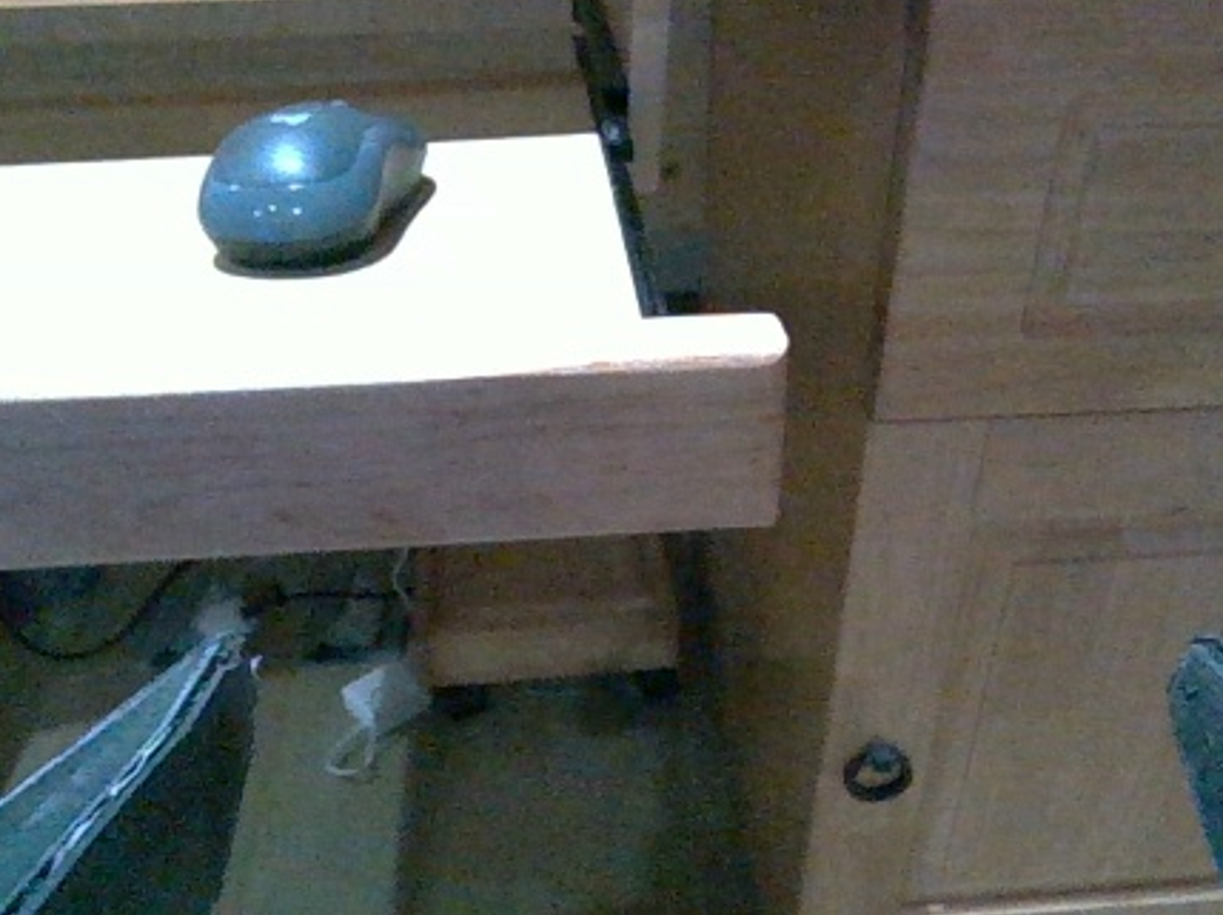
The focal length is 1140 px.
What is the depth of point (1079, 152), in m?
0.47
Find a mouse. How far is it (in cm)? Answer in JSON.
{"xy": [309, 178], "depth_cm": 32.9}
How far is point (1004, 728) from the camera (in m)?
0.66
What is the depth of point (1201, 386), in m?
0.53
